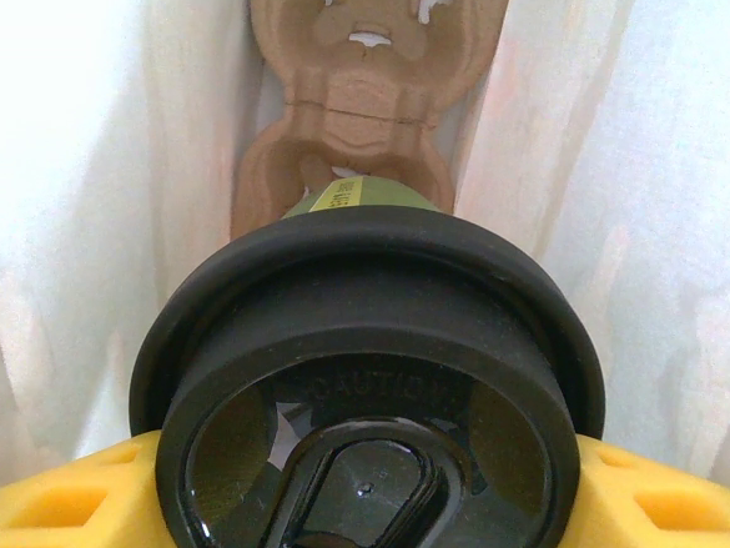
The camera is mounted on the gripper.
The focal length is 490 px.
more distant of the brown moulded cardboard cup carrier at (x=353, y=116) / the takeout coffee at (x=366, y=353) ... The brown moulded cardboard cup carrier.
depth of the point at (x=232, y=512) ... 7.9 cm.
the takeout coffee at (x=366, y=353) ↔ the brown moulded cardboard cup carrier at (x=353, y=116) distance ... 18.3 cm.
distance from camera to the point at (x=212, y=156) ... 19.9 cm.
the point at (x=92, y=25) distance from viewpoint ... 10.7 cm.
